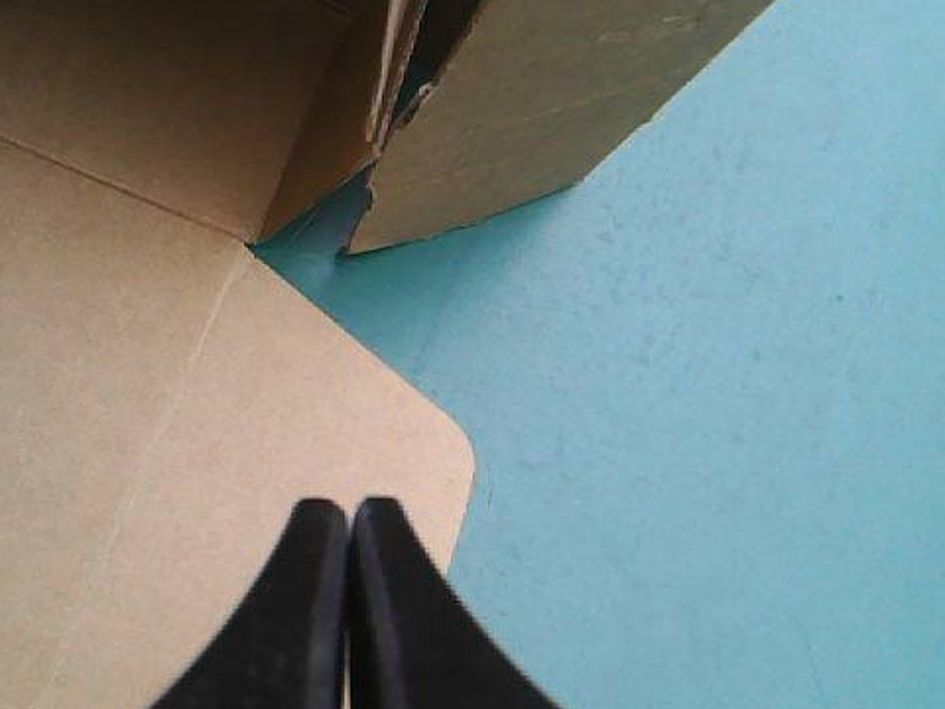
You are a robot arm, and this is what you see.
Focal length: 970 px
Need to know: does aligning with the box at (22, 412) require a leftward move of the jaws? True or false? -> True
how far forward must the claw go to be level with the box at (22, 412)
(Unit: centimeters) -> 15.1 cm
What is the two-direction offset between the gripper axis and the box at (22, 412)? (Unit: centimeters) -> Left by 9.2 cm / down by 5.4 cm
